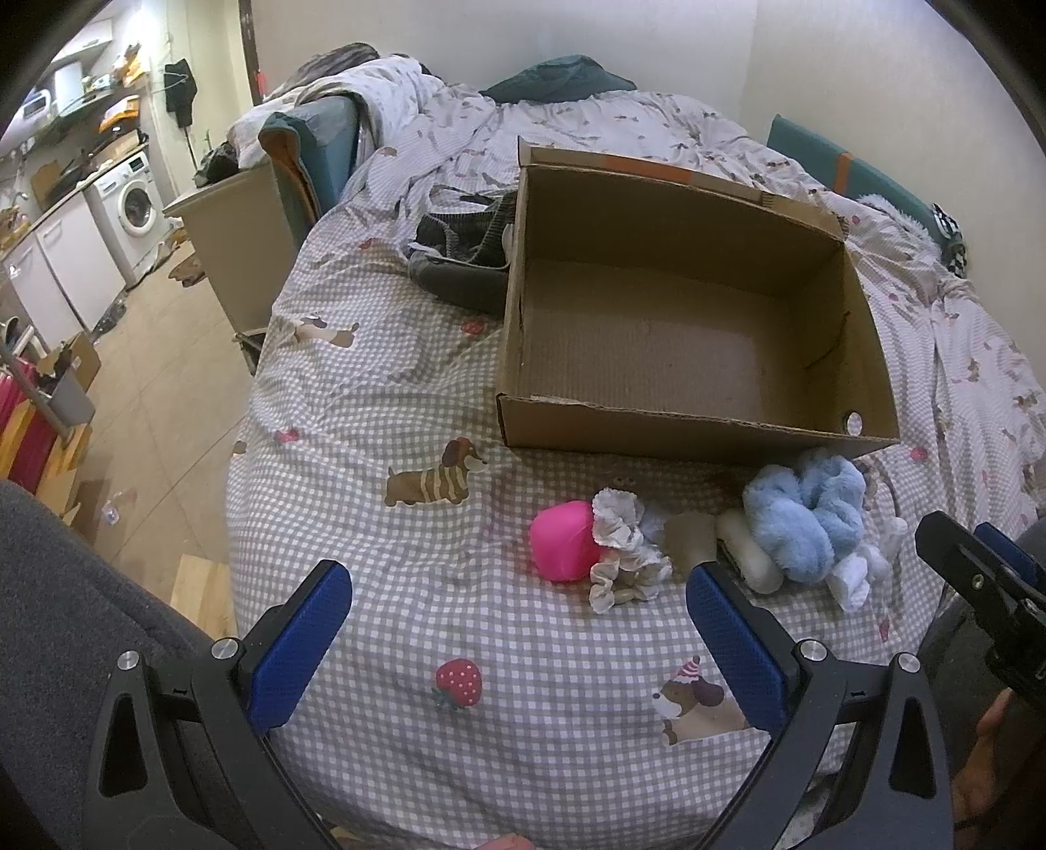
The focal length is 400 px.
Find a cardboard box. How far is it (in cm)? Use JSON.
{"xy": [684, 314], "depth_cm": 31.6}
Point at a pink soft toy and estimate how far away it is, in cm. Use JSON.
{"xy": [564, 550], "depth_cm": 19.3}
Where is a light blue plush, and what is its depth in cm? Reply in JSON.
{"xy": [804, 512], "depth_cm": 18.4}
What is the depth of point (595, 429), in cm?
22.2
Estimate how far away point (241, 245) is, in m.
0.637
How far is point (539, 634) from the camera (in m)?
0.185
